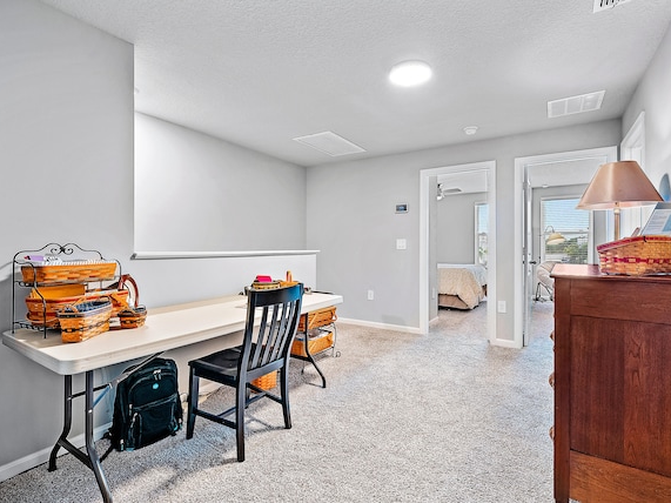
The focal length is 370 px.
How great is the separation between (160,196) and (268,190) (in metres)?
1.48

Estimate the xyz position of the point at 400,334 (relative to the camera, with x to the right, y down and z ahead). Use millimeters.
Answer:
(770, 986, 4372)

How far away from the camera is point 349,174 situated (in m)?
4.93

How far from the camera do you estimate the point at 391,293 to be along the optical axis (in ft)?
15.2

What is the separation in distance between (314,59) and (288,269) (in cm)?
177

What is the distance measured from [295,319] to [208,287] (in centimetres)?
95

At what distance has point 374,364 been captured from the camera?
326cm

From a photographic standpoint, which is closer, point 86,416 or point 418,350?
point 86,416

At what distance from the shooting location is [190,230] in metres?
3.65

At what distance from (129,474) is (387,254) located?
3.51m

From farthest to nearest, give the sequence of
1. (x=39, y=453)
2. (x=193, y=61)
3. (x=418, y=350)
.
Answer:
1. (x=418, y=350)
2. (x=193, y=61)
3. (x=39, y=453)

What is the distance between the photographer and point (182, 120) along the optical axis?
334 centimetres

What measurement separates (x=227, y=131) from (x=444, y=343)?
10.4ft

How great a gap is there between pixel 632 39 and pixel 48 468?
3.75m

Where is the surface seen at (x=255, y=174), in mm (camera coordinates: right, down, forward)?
(-959, -924, 4405)

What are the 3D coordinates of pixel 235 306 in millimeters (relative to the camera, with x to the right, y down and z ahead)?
(-651, 356, 2392)

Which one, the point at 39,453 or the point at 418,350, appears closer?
the point at 39,453

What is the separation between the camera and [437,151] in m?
4.28

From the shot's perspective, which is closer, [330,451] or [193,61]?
[330,451]

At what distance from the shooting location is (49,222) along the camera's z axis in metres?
1.82

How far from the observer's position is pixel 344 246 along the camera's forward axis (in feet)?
16.3

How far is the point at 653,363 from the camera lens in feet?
4.15

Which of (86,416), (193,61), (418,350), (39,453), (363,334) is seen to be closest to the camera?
(86,416)
